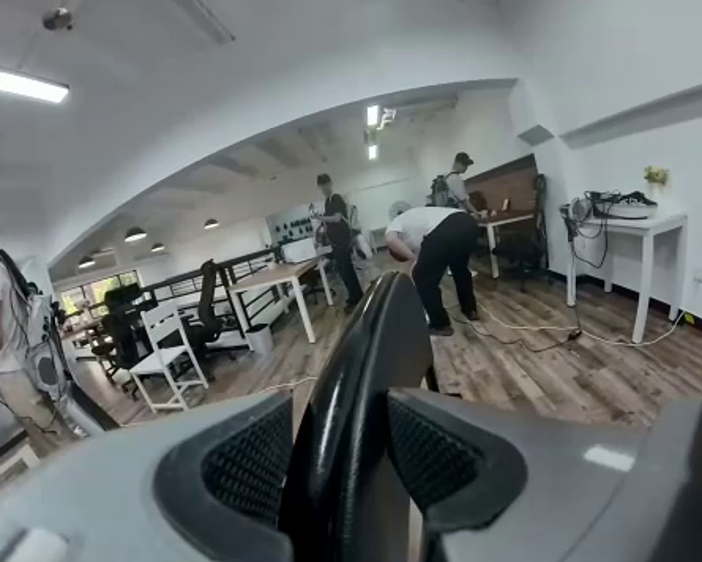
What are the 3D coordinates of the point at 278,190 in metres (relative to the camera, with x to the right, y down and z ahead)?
(-1.599, -2.016, 4.917)

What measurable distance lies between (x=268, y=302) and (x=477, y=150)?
14.328 feet

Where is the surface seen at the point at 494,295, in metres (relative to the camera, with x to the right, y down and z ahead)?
(1.591, 0.173, 2.435)

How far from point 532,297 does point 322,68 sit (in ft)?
10.272

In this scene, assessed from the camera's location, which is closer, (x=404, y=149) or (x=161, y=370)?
(x=161, y=370)

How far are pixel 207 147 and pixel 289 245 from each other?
1513 mm

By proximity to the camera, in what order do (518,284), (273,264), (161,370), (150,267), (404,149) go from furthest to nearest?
1. (404,149)
2. (150,267)
3. (273,264)
4. (518,284)
5. (161,370)

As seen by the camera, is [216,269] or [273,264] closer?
[216,269]

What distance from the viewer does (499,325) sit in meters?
1.860

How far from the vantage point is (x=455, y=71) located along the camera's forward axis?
5.771ft

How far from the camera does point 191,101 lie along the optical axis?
1986 millimetres

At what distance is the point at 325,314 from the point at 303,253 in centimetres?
88.0

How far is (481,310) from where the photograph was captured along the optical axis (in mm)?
2218

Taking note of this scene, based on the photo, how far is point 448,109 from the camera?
402.2 cm

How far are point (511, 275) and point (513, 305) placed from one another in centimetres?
95.8

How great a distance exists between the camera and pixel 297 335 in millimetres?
2721

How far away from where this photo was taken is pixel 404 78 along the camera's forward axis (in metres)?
1.835

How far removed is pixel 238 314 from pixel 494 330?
2.520 m

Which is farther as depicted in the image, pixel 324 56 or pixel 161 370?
pixel 324 56

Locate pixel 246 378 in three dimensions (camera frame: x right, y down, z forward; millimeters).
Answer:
(-939, 893, 1975)

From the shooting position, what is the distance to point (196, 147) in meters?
2.126

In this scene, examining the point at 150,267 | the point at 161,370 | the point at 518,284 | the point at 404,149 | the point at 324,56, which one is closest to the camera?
the point at 161,370

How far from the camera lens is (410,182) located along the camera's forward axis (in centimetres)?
538.8
